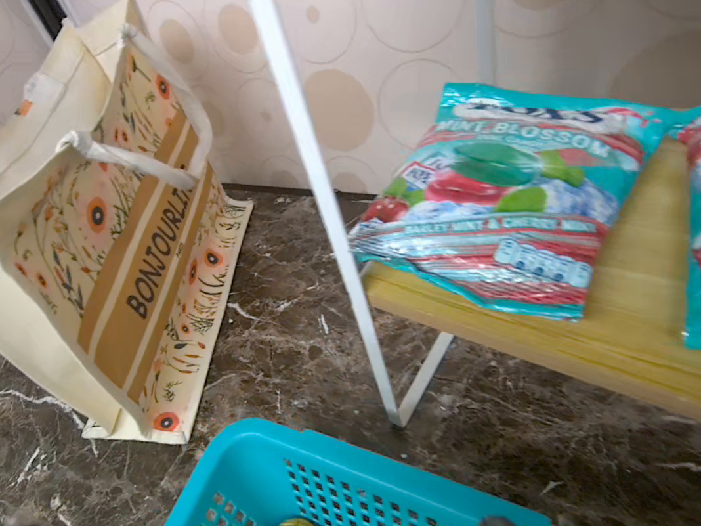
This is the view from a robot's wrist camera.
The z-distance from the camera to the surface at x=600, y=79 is 462 millimetres.
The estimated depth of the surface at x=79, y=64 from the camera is 442 millimetres.
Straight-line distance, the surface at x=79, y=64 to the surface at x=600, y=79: 514 millimetres.
